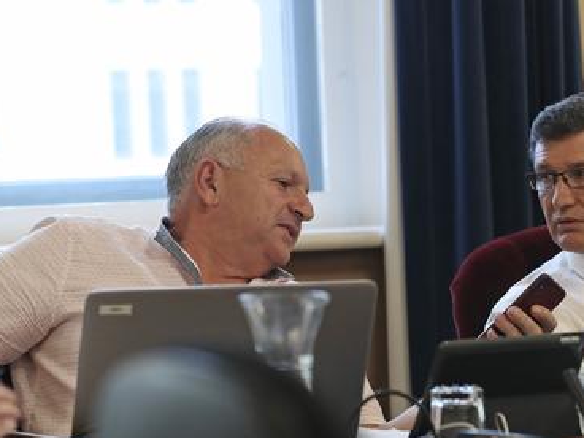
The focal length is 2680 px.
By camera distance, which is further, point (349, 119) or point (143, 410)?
point (349, 119)

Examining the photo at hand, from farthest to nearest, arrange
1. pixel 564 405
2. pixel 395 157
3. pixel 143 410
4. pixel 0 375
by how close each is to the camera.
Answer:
pixel 395 157 → pixel 0 375 → pixel 564 405 → pixel 143 410

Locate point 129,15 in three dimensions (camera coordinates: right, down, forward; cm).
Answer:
(-39, -48, 638)

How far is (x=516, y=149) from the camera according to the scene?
6.32m

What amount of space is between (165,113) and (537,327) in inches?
86.9

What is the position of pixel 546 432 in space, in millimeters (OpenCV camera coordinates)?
(324, 272, 3402)

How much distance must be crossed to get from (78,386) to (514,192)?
295cm

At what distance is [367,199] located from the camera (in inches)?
260

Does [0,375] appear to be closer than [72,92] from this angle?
Yes

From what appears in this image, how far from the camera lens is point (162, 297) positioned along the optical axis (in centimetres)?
340

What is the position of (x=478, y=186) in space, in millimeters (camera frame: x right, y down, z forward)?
(429, -75, 6164)

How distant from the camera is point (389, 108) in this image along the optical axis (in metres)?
6.23

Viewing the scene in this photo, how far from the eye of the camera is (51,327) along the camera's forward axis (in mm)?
4640

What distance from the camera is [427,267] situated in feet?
20.4

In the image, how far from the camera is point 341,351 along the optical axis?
333cm

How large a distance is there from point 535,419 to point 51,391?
4.66 ft

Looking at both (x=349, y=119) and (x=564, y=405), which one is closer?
(x=564, y=405)

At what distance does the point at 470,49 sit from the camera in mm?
6188

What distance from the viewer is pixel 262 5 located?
21.5ft

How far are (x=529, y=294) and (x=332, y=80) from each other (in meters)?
1.54

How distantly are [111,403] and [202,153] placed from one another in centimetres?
358

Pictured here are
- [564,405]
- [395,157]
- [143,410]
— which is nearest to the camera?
[143,410]

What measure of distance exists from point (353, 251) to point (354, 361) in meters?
3.05
